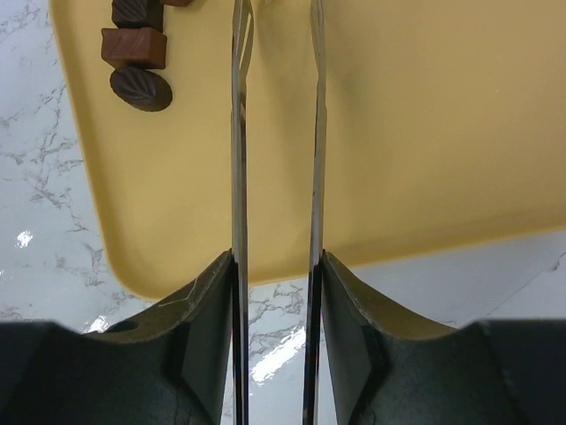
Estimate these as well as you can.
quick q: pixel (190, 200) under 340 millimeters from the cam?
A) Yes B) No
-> A
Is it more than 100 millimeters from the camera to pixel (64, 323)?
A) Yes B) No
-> A
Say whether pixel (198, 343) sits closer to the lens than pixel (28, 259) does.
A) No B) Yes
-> B
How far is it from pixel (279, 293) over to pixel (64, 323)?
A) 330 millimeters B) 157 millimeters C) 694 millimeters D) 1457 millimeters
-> B
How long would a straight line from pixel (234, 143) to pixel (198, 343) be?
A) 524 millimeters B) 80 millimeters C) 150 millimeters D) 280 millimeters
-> C
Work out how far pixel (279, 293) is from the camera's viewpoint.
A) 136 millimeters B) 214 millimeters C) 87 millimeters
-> B
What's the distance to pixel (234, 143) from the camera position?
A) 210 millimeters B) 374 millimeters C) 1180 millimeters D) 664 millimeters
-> A
